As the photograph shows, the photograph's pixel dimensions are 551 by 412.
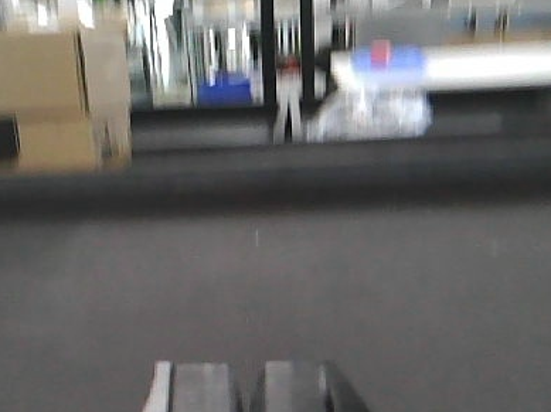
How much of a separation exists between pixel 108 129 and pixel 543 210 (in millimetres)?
668

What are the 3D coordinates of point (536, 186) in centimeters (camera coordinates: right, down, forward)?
(37.6, -2.8, 104.0)

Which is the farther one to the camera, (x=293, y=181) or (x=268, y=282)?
(x=293, y=181)

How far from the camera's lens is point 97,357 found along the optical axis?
0.693 m

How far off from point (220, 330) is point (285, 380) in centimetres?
63.6

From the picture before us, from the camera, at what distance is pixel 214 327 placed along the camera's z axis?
736 mm

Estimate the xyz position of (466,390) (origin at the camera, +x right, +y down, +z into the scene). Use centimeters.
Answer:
(16.5, 16.0, 61.7)

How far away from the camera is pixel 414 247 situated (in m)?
0.899

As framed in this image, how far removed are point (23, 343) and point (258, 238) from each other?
13.67 inches

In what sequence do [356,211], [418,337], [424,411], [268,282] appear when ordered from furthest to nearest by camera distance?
[356,211] → [268,282] → [418,337] → [424,411]

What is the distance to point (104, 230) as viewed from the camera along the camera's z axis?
1.012m

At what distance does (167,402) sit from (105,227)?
0.952m

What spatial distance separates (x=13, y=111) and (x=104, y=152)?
147 mm

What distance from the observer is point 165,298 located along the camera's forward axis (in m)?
0.805

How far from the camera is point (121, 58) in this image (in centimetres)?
118.9

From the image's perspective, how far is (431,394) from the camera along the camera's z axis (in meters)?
0.612

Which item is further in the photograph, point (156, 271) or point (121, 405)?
point (156, 271)

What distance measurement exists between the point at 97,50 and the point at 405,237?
0.548 m

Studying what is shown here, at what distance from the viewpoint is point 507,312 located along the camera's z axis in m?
0.737

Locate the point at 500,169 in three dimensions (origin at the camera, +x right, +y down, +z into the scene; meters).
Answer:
(0.321, -0.052, 1.025)

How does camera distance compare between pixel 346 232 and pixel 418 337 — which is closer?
pixel 418 337

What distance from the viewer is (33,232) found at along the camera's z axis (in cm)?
101.2

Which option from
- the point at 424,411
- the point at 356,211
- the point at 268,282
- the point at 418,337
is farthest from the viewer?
the point at 356,211
